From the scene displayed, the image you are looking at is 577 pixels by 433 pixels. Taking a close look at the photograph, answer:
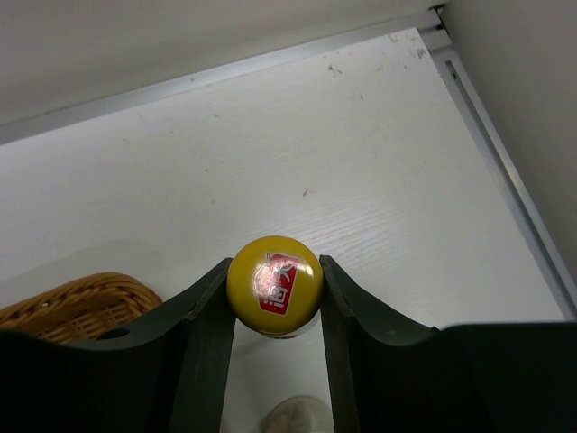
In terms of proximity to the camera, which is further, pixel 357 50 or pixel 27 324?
pixel 357 50

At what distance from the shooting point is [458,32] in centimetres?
41.4

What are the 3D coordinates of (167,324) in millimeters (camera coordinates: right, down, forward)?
(-28, 24, 80)

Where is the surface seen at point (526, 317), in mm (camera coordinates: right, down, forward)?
(222, 92, 328)

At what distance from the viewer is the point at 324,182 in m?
0.34

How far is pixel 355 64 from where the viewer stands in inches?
14.95

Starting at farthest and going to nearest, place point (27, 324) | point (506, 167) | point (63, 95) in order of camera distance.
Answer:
point (506, 167) > point (63, 95) > point (27, 324)

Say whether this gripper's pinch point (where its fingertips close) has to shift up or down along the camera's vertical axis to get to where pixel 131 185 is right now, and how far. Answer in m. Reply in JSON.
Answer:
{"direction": "up", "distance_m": 0.051}

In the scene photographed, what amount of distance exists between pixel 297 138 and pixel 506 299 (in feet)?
0.82

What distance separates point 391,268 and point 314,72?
0.22m

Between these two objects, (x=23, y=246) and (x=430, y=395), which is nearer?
(x=430, y=395)

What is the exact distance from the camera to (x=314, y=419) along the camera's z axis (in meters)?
0.29

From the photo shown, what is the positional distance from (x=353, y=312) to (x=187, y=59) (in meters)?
0.36

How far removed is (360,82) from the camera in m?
0.38

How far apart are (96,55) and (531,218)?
45.2 centimetres

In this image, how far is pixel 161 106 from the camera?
1.149ft

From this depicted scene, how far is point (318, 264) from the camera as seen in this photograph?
129 millimetres

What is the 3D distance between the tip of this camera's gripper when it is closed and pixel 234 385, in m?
0.19

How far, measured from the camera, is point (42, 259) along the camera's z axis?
12.11 inches

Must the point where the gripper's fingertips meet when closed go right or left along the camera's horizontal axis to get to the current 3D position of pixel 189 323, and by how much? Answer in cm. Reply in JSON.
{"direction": "left", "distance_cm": 1.8}

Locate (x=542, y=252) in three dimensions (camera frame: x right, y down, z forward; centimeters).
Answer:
(25.4, 3.3, 35.3)

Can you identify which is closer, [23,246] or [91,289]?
[91,289]

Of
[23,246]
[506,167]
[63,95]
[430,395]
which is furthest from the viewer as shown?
[506,167]

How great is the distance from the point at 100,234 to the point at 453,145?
0.35 m

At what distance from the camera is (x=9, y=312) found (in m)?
0.24

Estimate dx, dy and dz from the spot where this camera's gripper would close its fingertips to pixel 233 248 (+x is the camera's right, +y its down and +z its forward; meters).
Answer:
(-0.047, 0.007, 0.173)

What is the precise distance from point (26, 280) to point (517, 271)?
1.464ft
